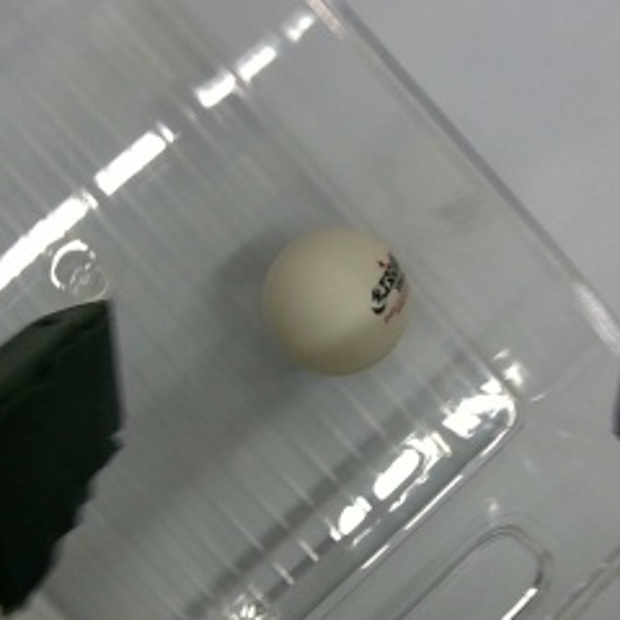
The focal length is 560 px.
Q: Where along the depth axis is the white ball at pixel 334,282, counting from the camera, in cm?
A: 14.9
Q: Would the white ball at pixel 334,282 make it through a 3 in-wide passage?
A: Yes
